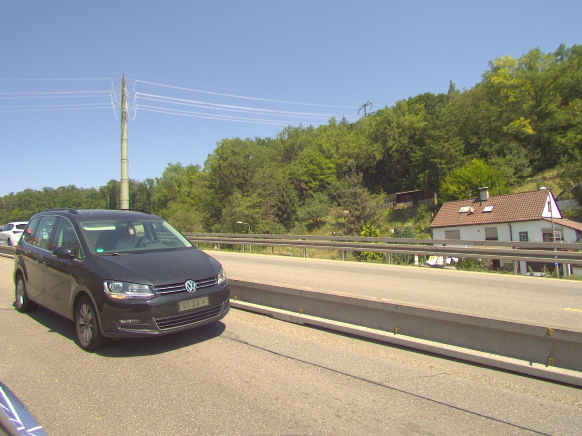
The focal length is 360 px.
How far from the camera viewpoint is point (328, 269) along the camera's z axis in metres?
11.5

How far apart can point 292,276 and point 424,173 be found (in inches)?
2162

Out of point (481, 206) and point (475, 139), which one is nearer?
point (481, 206)

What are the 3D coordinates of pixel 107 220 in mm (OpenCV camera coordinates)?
(-3041, 37, 6017)

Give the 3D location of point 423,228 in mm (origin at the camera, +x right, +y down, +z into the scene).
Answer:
(19431, 1473, 53097)

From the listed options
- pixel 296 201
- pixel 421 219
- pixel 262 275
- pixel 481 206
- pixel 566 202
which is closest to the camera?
pixel 262 275

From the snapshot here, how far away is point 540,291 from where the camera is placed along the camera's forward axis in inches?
297

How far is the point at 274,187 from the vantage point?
73.5 meters

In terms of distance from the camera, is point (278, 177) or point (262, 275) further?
point (278, 177)

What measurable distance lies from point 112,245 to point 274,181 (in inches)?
2778

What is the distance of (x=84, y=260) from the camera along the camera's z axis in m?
4.81

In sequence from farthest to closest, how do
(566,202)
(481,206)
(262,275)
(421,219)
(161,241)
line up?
1. (421,219)
2. (566,202)
3. (481,206)
4. (262,275)
5. (161,241)

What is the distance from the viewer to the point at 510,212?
118ft

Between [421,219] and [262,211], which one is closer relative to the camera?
[421,219]

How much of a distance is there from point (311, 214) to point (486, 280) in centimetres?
5949

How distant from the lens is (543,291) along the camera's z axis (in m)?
7.49

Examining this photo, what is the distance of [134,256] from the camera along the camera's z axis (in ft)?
17.3

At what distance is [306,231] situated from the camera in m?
70.7

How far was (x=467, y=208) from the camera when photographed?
133 feet

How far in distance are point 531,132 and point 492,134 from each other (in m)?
6.51

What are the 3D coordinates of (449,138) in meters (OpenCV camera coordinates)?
(24.98, -12.12, 57.02)

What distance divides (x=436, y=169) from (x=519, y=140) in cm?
1688

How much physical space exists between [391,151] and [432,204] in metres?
14.2
